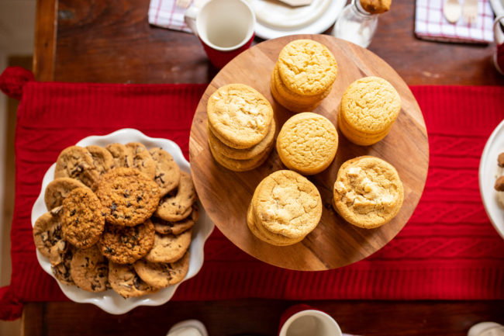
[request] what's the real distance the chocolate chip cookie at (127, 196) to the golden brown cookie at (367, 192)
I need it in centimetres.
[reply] 29.9
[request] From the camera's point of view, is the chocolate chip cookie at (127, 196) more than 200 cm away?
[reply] nope
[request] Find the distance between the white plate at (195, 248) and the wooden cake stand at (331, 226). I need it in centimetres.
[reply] 19.1
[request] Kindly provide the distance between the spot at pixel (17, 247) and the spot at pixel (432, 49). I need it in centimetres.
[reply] 74.4
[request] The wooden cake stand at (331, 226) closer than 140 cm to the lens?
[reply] yep
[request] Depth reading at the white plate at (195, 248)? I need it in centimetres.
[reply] 69.6
